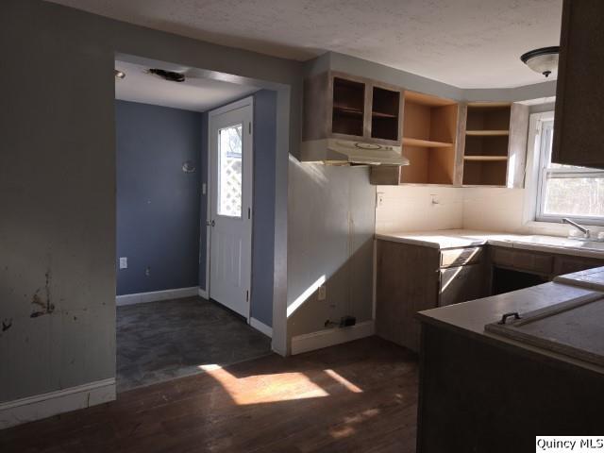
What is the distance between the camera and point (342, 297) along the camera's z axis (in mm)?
3512

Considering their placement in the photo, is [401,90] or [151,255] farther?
[151,255]

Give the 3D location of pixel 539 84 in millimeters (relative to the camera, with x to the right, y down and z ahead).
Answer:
(2053, -1229, 3586)

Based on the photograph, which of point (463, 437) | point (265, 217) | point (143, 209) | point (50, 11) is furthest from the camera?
point (143, 209)

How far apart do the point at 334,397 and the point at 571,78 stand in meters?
2.18

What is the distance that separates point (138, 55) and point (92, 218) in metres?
1.01

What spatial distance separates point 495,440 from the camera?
1.32m

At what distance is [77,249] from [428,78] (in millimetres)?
3006

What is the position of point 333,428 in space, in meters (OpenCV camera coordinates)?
(0.17, 1.11, 2.27)

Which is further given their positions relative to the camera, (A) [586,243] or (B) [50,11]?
(A) [586,243]

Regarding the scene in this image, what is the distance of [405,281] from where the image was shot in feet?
11.2

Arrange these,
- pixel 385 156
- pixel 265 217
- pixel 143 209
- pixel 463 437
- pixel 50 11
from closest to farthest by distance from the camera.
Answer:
pixel 463 437
pixel 50 11
pixel 385 156
pixel 265 217
pixel 143 209

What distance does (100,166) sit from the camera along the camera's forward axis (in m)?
2.41

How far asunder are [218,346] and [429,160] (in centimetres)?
261

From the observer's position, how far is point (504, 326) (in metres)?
1.30

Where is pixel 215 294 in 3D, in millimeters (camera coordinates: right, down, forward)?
(-960, 761, 4609)

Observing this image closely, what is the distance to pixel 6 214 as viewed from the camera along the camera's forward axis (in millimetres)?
2176

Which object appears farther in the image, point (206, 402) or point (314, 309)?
point (314, 309)

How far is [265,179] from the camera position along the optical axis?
3.71 meters

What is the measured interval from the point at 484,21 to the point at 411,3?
511mm

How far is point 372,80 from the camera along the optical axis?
10.3 ft

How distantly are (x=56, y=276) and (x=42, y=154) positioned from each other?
674 mm

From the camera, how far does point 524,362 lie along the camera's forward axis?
1.25 meters
